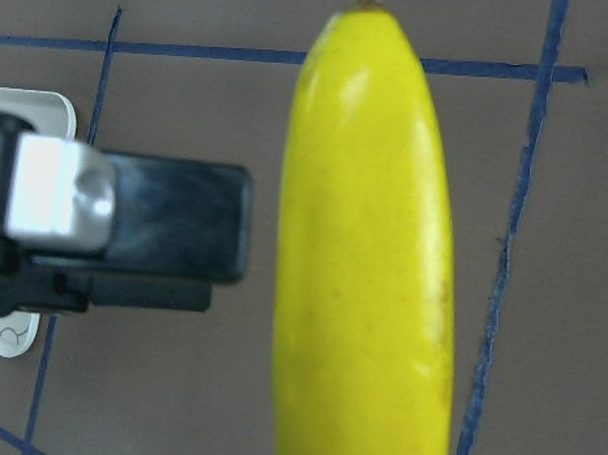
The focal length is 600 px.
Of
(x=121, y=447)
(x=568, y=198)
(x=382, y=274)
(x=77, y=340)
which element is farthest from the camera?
(x=77, y=340)

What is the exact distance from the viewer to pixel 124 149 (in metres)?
0.557

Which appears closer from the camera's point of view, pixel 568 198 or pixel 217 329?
pixel 568 198

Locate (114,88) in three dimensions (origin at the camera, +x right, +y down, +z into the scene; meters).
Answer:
(-0.181, -0.133, 0.571)

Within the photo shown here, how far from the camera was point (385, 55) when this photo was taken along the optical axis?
0.120 meters

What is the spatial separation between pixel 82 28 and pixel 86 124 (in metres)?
0.102

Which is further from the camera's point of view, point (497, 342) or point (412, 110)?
point (497, 342)

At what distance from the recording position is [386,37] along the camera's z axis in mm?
123

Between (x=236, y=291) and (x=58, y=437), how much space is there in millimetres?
244

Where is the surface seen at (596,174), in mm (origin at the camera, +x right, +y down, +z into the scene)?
(176, -32, 363)

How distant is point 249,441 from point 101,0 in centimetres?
43.8

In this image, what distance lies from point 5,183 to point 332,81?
0.259 feet

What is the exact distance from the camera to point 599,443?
35.2 centimetres

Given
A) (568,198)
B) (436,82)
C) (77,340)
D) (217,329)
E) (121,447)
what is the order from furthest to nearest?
(77,340) > (121,447) > (217,329) > (436,82) > (568,198)

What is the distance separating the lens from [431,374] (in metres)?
0.112

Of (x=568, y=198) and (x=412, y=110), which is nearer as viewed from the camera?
(x=412, y=110)

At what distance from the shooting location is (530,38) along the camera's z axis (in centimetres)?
38.7

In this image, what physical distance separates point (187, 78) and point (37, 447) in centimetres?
37.9

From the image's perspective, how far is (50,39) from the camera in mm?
622

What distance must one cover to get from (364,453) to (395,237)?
0.130 feet

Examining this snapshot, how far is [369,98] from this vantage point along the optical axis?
0.375 feet

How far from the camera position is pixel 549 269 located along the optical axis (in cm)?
37.1

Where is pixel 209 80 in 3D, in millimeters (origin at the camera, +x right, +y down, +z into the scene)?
(-81, -127, 514)
